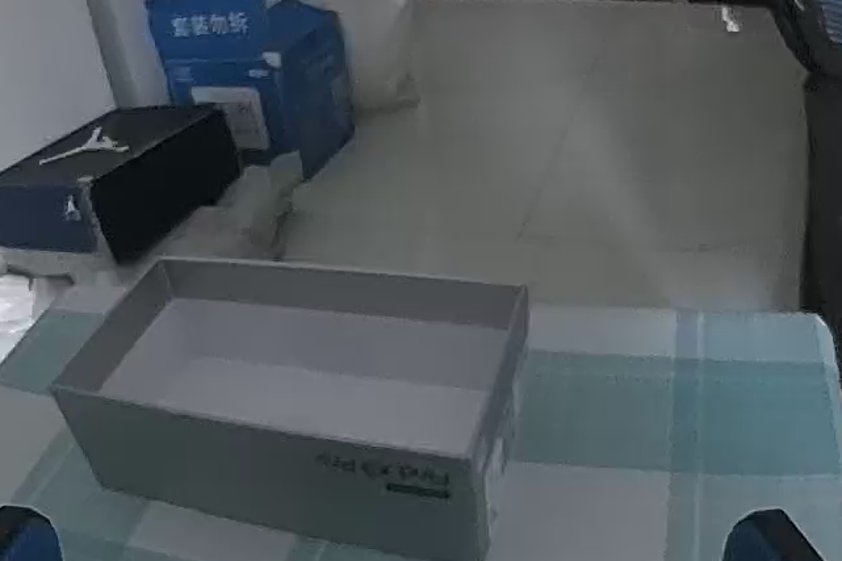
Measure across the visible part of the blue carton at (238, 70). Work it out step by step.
True size ≈ 41.6 cm
Endpoints: (154, 40), (351, 110)
Apparent size = √((351 - 154)² + (110 - 40)²) = 209 px
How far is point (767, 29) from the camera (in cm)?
199.4
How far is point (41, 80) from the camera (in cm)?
122.4
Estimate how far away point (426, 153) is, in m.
1.572
